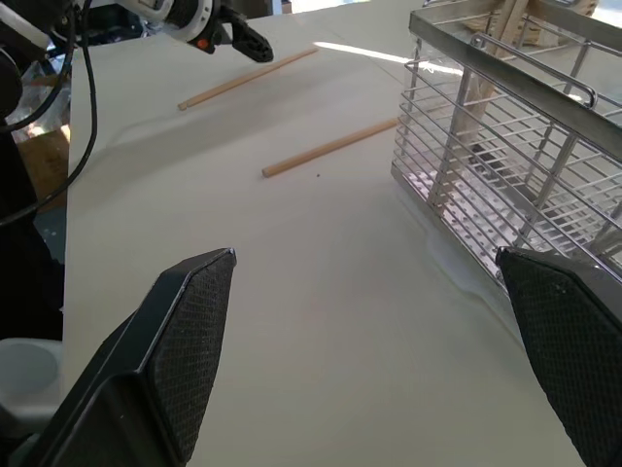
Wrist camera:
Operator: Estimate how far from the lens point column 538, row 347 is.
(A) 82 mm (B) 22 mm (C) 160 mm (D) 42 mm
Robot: A
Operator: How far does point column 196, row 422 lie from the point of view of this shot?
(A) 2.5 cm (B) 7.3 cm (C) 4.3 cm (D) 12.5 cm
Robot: B
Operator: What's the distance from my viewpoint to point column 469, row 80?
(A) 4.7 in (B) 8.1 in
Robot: B
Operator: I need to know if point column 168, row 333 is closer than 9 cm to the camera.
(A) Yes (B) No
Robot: A
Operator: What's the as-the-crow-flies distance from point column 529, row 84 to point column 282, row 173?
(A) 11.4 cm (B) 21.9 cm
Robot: B
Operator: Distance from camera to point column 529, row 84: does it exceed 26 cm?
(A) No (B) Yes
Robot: A
